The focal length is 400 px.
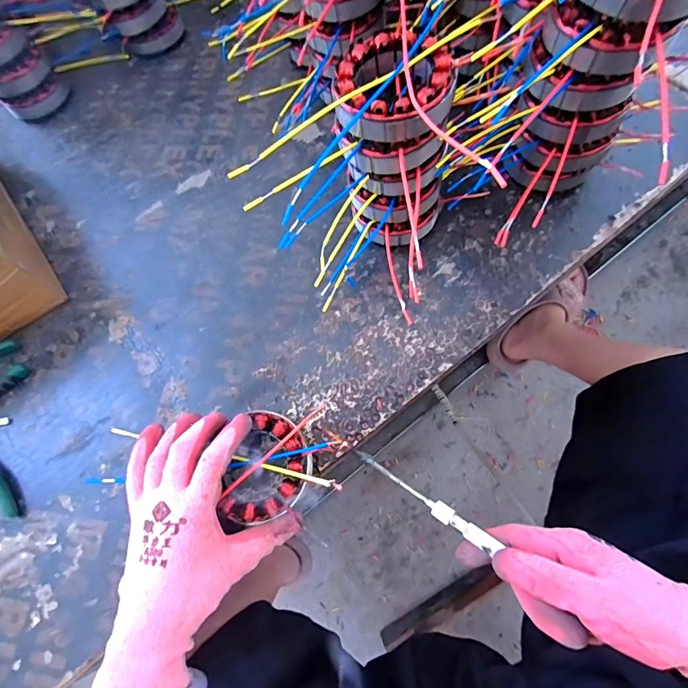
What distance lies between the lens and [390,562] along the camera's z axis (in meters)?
0.814

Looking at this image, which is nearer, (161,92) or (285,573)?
(161,92)

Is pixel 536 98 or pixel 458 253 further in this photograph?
pixel 458 253

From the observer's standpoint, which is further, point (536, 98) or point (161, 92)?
point (161, 92)

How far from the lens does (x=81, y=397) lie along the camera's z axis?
15.38 inches

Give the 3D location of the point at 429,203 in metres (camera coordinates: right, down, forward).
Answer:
(0.082, -0.135, 0.383)

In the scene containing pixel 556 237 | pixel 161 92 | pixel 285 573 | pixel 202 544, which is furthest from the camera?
pixel 285 573

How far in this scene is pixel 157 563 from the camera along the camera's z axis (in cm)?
25.8

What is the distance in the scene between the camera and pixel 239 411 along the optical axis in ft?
1.207

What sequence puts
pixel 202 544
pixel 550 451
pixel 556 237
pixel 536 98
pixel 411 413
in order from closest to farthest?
pixel 202 544
pixel 536 98
pixel 556 237
pixel 411 413
pixel 550 451

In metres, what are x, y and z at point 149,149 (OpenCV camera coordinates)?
(-0.246, -0.245, 0.503)

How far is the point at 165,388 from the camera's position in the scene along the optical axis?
38.4cm

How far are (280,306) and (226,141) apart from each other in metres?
0.246

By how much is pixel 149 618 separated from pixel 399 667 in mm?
297

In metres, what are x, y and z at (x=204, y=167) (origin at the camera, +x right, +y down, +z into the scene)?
(-0.169, -0.213, 0.482)

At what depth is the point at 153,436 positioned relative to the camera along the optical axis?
32.5 cm

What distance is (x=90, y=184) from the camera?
49.4 centimetres

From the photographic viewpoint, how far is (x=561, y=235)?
396 millimetres

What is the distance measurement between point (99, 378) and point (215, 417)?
156mm

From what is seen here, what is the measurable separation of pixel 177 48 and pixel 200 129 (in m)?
0.165

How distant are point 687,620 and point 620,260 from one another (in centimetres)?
95.1

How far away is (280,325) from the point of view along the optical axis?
1.299 ft

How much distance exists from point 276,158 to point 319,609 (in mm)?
814
